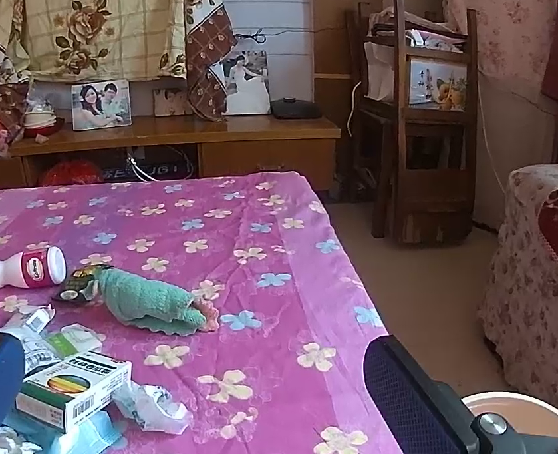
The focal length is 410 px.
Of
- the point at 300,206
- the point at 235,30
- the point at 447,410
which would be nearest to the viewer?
the point at 447,410

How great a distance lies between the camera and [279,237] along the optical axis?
614 millimetres

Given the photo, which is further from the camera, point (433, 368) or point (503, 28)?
point (503, 28)

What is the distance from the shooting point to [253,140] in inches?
58.96

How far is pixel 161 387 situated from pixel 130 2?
1.527 meters

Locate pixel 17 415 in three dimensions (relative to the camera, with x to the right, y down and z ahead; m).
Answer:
(-0.197, 0.154, 0.249)

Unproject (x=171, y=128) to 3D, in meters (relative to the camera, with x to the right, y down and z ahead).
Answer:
(-0.406, -0.380, 1.508)

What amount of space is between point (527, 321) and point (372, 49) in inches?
45.91

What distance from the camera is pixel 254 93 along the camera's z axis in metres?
1.693

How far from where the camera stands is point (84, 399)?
0.254 metres

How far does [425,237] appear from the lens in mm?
1502

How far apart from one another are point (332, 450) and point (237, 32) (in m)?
1.667

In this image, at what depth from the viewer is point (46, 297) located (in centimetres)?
43.7

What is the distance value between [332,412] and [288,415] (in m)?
0.039

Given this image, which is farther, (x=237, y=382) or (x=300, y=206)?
(x=300, y=206)

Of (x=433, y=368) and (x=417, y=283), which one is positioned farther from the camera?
(x=417, y=283)

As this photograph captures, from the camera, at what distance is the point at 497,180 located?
150.9cm

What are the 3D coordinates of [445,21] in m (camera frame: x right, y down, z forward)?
(0.782, -0.876, 1.547)

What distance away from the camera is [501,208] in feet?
5.035

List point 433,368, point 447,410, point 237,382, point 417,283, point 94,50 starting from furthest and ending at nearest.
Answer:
point 94,50 → point 417,283 → point 433,368 → point 237,382 → point 447,410

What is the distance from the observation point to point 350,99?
5.817 feet

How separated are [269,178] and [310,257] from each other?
315mm

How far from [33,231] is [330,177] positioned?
1212mm
